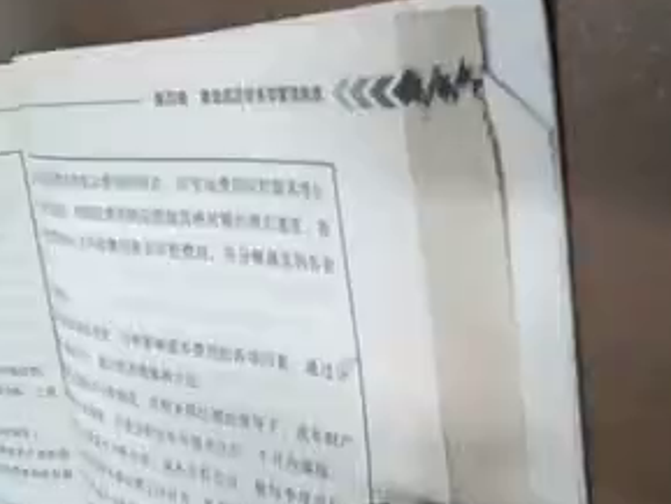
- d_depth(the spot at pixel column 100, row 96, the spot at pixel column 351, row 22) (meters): 0.06
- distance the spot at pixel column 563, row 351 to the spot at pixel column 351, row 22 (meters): 0.06
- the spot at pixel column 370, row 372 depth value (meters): 0.16
